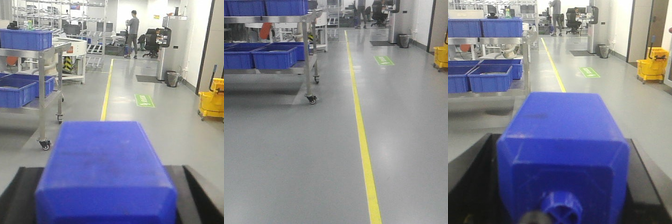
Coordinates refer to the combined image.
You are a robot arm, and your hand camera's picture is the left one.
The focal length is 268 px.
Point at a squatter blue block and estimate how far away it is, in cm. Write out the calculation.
Position in the image: (107, 185)
Endpoints: (38, 185), (173, 185)
Span in pixels = 173 - 38 = 135 px
Actual span ≈ 3.8 cm
Depth = focal length * actual span / span in pixels = 268 * 3.8 / 135 = 7.5 cm
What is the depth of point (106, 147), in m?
0.10
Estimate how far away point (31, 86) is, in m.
2.38
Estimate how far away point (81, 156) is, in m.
0.09
